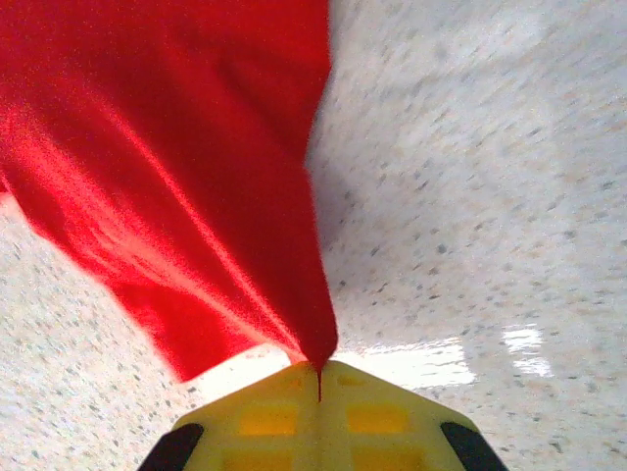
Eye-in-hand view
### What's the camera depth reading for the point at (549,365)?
0.161 m.

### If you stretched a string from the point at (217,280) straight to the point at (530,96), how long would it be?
0.147 m.

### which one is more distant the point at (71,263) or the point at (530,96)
The point at (71,263).

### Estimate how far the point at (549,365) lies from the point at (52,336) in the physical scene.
0.259 m.

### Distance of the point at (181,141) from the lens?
0.170 m.

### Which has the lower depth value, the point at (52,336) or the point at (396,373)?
The point at (396,373).

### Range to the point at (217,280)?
0.163 m.

